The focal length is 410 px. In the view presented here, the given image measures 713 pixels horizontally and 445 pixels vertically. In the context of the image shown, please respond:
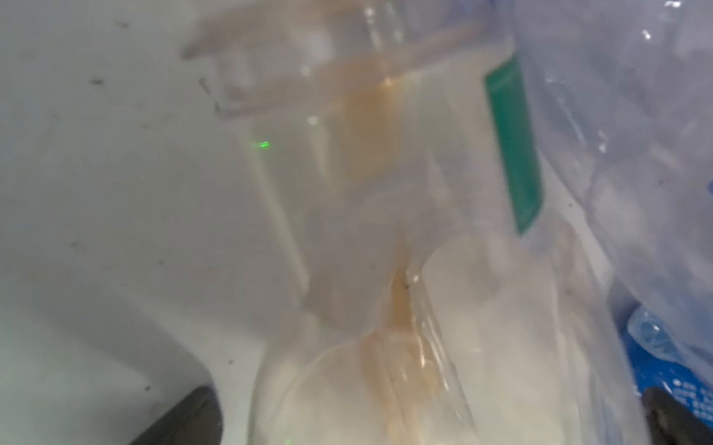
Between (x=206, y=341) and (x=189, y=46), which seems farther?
(x=206, y=341)

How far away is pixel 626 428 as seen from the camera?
0.117 m

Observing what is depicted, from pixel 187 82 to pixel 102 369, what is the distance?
0.201 ft

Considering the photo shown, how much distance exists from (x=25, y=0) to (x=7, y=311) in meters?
0.056

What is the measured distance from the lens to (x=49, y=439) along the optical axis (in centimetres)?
10.7

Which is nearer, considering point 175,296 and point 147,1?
point 147,1

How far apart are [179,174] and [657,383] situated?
0.153 meters

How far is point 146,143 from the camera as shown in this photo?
0.089 metres

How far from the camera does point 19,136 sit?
8.4 cm

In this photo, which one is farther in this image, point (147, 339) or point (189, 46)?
point (147, 339)

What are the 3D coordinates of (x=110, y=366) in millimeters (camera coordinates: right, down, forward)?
(-52, 28, 104)

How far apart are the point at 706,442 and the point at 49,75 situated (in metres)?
0.134

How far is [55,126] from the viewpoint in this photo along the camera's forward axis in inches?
3.33

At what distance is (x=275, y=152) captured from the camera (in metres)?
0.094

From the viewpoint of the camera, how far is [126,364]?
10.5cm

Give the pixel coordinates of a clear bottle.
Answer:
(363, 172)

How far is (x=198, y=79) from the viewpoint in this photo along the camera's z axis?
86mm

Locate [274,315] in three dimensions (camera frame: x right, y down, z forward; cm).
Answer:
(-1.8, 2.0, 10.8)
